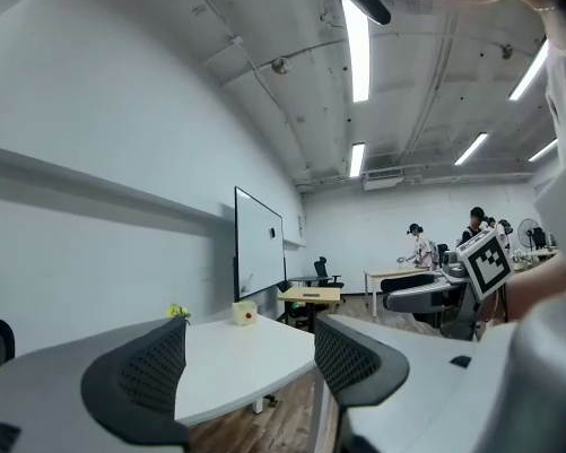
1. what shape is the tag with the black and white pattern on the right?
square
2. depth of the spot at pixel (x=221, y=288)
(in centimetres) Return JSON.
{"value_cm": 145}
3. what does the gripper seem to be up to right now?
open and empty, over a table
4. How far into the scene is the spot at pixel (x=316, y=208), counting from the camera (centimetres)? Return JSON.
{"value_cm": 551}
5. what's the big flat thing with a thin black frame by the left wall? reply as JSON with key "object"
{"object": "whiteboard or screen"}
6. What distance separates the spot at pixel (x=342, y=155) from the camera (centimetres)? Return JSON.
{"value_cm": 387}
7. Which has the larger depth value, the white table seen at (x=228, y=365) or the spot at pixel (x=120, y=179)? Return JSON.
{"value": "spot at pixel (x=120, y=179)"}
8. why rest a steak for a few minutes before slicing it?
so it keeps its juices
